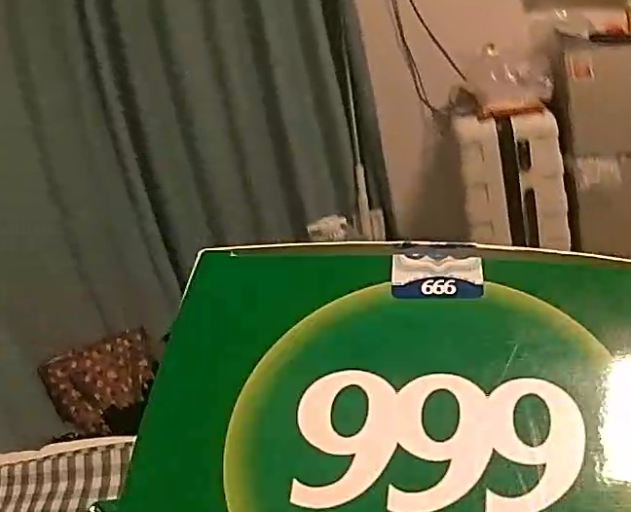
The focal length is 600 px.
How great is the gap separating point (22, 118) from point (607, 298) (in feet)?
6.094

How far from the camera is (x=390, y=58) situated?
1.824m

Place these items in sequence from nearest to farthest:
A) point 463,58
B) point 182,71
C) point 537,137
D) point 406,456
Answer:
point 406,456 → point 537,137 → point 463,58 → point 182,71

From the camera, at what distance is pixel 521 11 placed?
167.7cm

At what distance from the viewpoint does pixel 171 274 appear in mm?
2197

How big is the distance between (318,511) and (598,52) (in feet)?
5.059

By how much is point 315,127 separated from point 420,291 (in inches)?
76.20

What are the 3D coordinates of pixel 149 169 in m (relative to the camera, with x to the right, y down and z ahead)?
(-0.597, -0.324, 2.096)

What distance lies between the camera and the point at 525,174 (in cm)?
144.7

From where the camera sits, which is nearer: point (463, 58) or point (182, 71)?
point (463, 58)

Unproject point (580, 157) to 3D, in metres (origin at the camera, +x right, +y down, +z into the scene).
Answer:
(0.654, -0.275, 1.413)

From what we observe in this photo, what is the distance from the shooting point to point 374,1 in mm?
1771

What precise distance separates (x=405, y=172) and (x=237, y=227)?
619 mm

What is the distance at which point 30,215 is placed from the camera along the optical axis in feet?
5.378

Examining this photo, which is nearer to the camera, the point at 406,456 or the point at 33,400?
the point at 406,456

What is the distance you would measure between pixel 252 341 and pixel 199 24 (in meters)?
2.036

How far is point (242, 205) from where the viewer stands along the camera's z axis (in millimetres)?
2107

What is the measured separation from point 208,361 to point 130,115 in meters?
2.109

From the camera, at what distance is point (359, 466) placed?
0.080m

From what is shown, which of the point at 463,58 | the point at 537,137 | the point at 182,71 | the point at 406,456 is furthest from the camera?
the point at 182,71

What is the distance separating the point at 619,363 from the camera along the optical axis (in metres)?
0.083

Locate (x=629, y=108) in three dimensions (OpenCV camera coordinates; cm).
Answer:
(76.6, -41.3, 135.4)

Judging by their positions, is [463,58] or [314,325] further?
[463,58]
